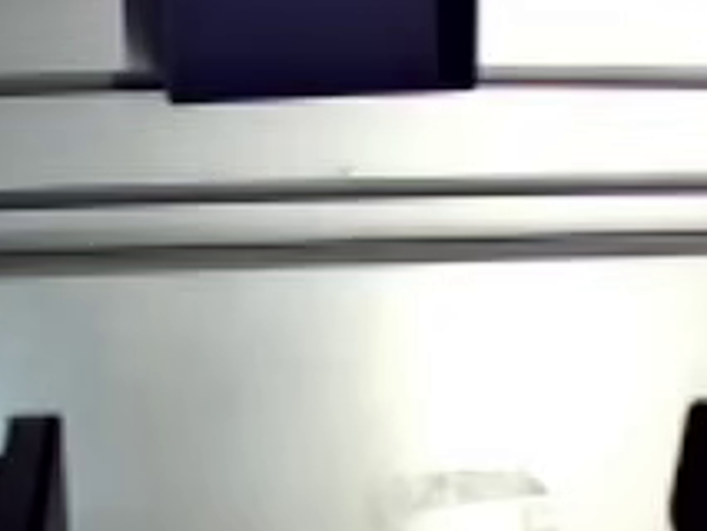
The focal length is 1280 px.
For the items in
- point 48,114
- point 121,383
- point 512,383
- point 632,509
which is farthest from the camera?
point 632,509

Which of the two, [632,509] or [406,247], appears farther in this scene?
[632,509]

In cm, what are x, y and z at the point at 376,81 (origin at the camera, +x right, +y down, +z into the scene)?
(1.0, -7.5, 52.1)

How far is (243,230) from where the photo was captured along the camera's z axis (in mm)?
550

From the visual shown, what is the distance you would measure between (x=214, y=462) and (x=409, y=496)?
97mm

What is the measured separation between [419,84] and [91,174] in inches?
5.58

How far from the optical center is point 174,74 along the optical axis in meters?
0.51

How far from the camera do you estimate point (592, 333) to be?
1.935ft

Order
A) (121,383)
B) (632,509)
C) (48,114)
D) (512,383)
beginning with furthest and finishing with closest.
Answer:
(632,509), (512,383), (121,383), (48,114)

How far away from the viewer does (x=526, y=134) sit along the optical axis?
0.56m

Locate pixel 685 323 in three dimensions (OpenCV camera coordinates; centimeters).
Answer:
(16.0, 2.7, 59.8)

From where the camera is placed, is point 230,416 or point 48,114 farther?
point 230,416

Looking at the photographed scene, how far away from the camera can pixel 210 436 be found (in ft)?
1.87

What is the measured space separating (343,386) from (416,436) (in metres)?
0.05

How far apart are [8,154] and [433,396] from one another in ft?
0.72

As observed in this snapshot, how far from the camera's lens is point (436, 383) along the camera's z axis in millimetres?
584

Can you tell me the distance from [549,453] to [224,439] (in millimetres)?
158

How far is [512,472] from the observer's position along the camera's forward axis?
24.00 inches

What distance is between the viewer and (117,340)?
54.5 centimetres

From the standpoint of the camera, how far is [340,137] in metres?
0.54

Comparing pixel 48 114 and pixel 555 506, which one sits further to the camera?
pixel 555 506

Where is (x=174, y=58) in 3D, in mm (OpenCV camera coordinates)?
(-71, -84, 506)

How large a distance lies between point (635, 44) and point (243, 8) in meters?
0.18
